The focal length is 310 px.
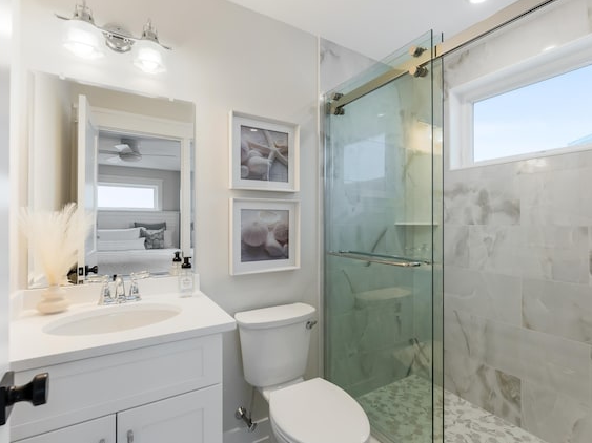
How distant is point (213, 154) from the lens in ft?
5.37

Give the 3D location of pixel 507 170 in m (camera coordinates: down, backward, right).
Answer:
(-0.31, -1.81, 1.28)

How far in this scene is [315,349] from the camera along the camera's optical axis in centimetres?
198

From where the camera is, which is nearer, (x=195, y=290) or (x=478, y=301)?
(x=195, y=290)

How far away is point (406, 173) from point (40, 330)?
5.31ft

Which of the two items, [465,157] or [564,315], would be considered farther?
[465,157]

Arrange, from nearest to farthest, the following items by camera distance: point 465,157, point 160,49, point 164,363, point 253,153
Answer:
point 164,363 → point 160,49 → point 253,153 → point 465,157

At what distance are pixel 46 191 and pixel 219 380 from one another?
103cm

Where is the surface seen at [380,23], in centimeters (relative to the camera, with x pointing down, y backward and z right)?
(-117, -180, 50)

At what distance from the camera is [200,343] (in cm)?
111

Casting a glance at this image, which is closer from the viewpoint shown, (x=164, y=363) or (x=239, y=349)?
(x=164, y=363)

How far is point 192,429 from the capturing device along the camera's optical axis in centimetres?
110

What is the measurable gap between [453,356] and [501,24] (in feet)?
6.70

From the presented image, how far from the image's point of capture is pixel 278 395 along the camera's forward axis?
1410 mm

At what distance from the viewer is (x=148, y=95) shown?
1487mm

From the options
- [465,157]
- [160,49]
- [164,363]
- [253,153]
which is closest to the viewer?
[164,363]

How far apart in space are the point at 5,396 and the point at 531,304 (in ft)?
7.10

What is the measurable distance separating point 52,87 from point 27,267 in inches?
29.0

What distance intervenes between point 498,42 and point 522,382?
2039 millimetres

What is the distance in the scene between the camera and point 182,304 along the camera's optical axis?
1.37 metres

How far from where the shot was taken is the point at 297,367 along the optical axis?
5.41ft

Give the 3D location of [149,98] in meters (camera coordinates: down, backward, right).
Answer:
(-0.58, -1.50, -0.69)

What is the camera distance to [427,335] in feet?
4.65
